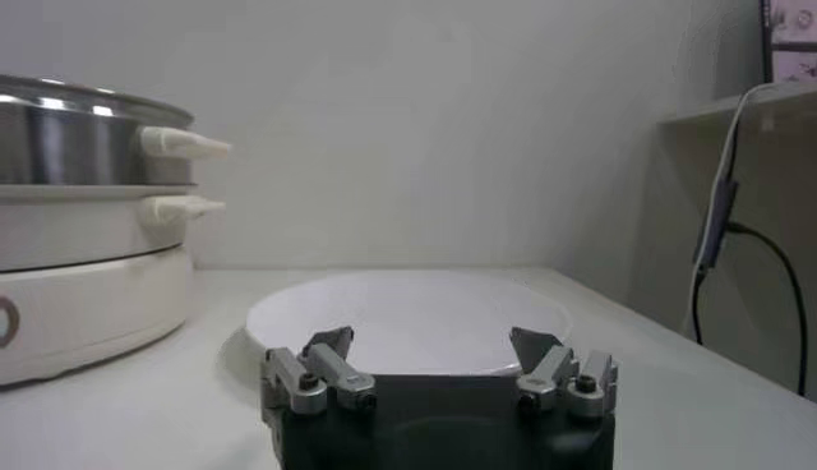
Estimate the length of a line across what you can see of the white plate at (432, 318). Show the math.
Actual span ≈ 29.5 cm
Opposite edges: (247, 322), (571, 322)
Span in pixels = 571 − 247 = 324 px
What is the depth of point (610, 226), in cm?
81.5
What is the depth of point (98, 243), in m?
0.333
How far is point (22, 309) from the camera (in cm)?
29.6
